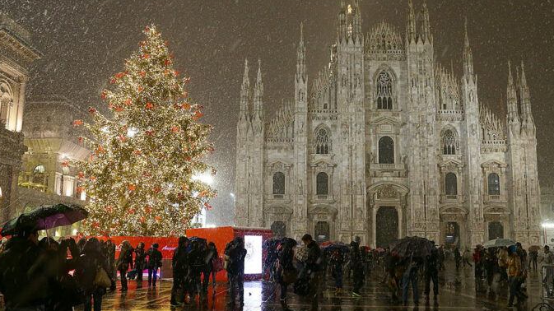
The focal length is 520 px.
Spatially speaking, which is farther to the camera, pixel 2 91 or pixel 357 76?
pixel 357 76

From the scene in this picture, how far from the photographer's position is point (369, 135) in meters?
44.4

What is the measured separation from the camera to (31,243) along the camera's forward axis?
579 cm

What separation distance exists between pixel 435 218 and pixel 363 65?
46.9ft

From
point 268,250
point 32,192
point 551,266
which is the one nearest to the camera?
point 551,266

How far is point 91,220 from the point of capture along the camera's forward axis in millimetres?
19836

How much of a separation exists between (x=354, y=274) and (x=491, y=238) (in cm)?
3230

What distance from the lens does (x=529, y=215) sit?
4169cm

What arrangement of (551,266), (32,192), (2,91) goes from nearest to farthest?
(551,266), (2,91), (32,192)

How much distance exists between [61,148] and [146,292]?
3776cm

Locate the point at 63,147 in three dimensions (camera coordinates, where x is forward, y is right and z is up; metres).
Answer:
(48.78, -19.83, 0.74)

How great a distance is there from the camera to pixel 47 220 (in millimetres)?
10185

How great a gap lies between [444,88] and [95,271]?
4107 cm

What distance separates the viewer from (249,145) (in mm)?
42812

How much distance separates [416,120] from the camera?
42913mm

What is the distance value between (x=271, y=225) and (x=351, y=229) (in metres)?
6.59

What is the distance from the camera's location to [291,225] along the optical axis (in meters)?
42.3

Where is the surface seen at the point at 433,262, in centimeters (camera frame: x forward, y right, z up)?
(1435, 438, -298)

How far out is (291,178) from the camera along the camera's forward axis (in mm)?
43286

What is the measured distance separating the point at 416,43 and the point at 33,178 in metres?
35.5

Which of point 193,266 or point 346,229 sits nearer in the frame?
point 193,266

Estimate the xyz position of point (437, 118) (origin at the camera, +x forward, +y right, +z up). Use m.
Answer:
(43.91, 13.79, 3.15)

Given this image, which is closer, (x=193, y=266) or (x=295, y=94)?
(x=193, y=266)
